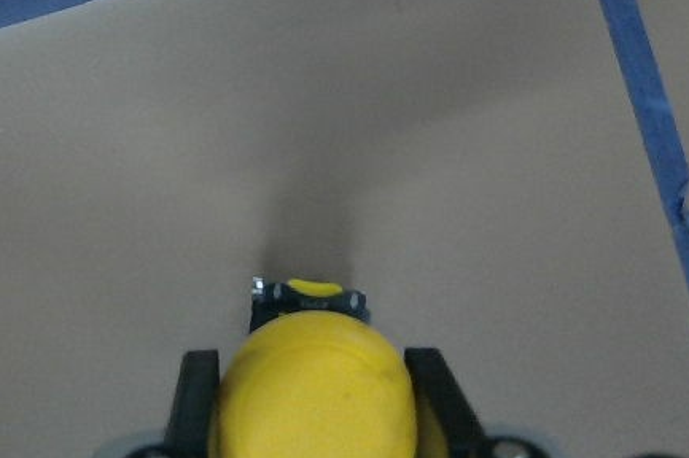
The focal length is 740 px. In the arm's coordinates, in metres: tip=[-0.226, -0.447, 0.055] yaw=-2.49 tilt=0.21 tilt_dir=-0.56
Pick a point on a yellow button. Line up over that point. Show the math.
Yellow button: at (319, 407)
Where the gripper would land: (310, 396)
Offset right in the picture ≈ 0.002 m
Offset up in the picture ≈ 0.002 m
Picture right, in the arm's axes = (cos(yaw), sin(yaw)) = (cos(-2.49), sin(-2.49)) = (-0.795, -0.606)
Picture up, in the arm's axes = (-sin(yaw), cos(yaw)) = (0.606, -0.795)
Move = offset right * picture right + offset up * picture up = 0.002 * (-0.795, -0.606) + 0.002 * (0.606, -0.795) = (0.000, -0.003) m
Goal = tip + move = (-0.226, -0.447) + (0.000, -0.003) = (-0.226, -0.450) m
Length of the move = sqrt(0.000^2 + (-0.003)^2) = 0.003 m
Already lined up (within 0.02 m)? 0.003 < 0.02, so yes
